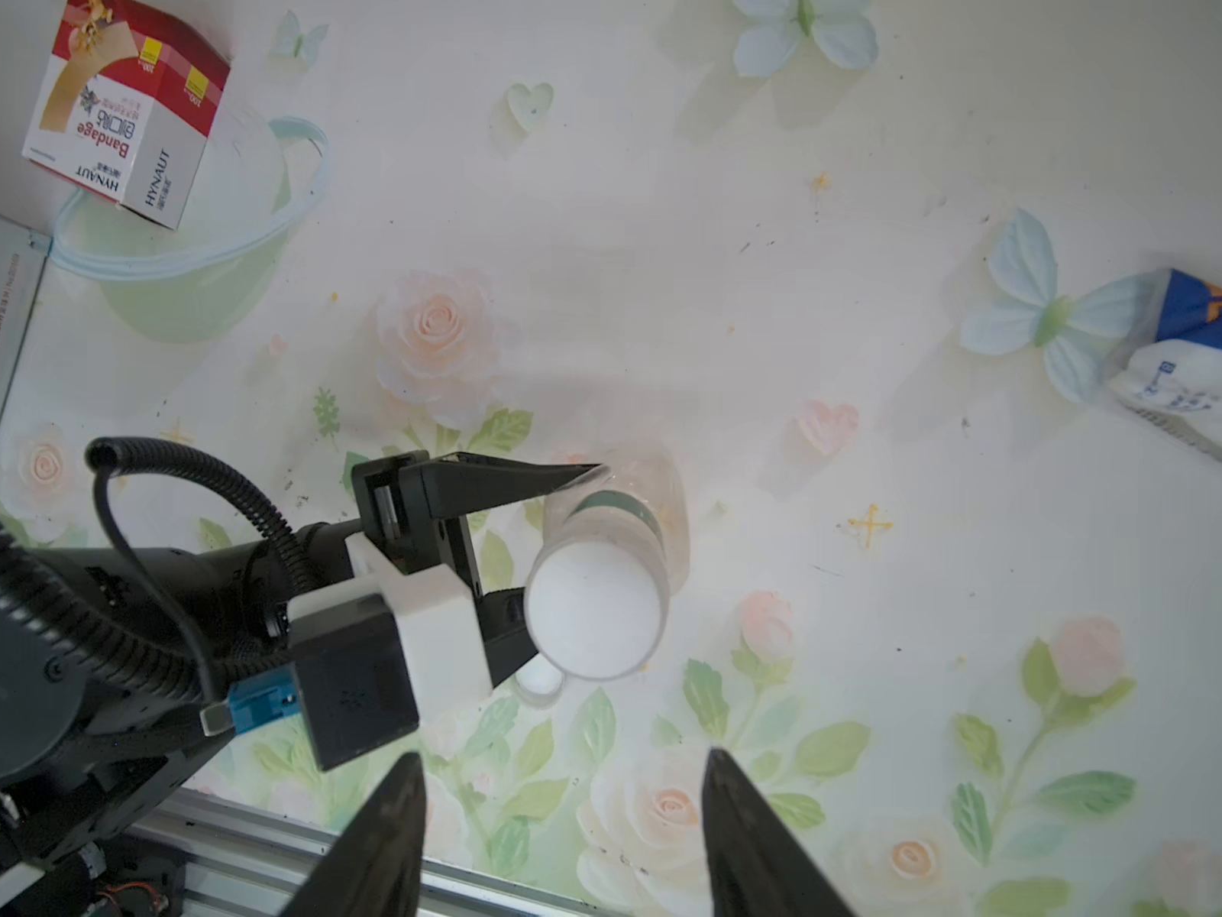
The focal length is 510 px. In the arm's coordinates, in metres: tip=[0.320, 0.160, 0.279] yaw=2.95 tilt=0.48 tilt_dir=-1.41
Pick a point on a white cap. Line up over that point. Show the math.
White cap: at (595, 612)
Going straight down, the gripper lands at: (595, 677)
Offset right in the picture ≈ 0.001 m
Offset up in the picture ≈ 0.016 m
Picture right, in the arm's axes = (cos(yaw), sin(yaw)) = (cos(2.95), sin(2.95)) = (-0.982, 0.190)
Picture up, in the arm's axes = (-sin(yaw), cos(yaw)) = (-0.190, -0.982)
Move = offset right × picture right + offset up × picture up = 0.001 × (-0.982, 0.190) + 0.016 × (-0.190, -0.982) = (-0.004, -0.016) m
New position = tip + move = (0.320, 0.160) + (-0.004, -0.016) = (0.316, 0.144) m
Distance to move = √((-0.004)² + (-0.016)²) = 0.016 m
Lined up to begin with (within 0.02 m)? 0.016 < 0.02, so yes
